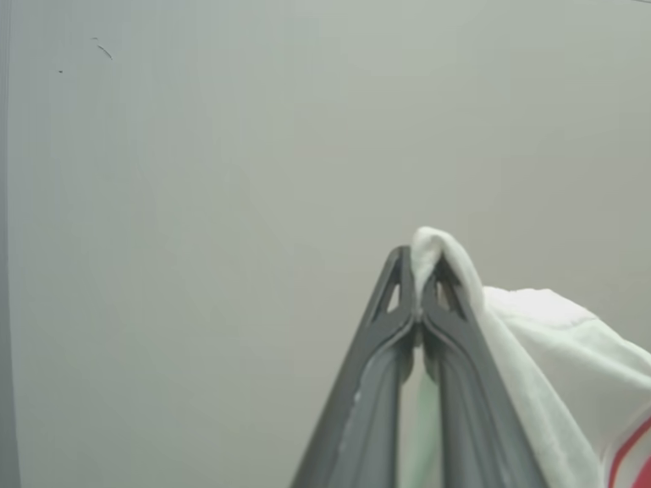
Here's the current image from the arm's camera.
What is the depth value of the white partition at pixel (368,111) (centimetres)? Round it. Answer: 55 cm
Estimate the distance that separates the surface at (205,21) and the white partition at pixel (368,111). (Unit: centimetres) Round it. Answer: 23 cm
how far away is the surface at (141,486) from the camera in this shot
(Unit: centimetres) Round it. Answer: 54 cm
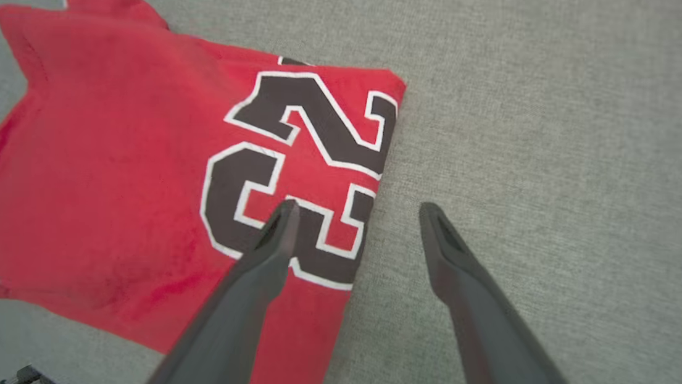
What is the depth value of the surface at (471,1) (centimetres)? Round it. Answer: 15 cm
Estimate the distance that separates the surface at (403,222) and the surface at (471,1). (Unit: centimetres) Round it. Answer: 12 cm
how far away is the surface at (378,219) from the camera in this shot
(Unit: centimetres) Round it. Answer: 14 cm
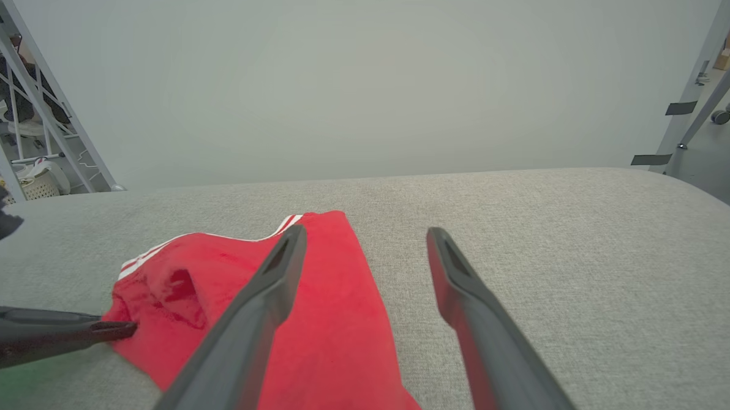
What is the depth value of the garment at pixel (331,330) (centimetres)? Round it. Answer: 18 cm
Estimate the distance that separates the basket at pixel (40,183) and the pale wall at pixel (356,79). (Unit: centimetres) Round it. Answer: 128 cm
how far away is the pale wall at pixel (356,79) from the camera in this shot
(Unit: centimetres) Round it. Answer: 49 cm
